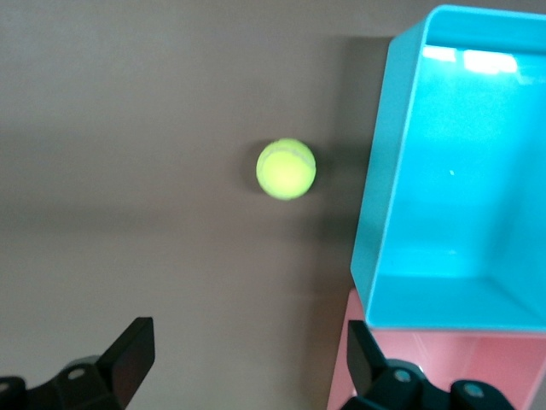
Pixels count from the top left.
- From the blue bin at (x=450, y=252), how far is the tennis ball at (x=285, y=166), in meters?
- Estimated: 0.282 m.
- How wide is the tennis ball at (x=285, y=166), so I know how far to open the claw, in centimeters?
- Approximately 6.4 cm.
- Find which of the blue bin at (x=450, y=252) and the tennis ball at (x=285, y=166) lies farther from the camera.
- The blue bin is deeper.
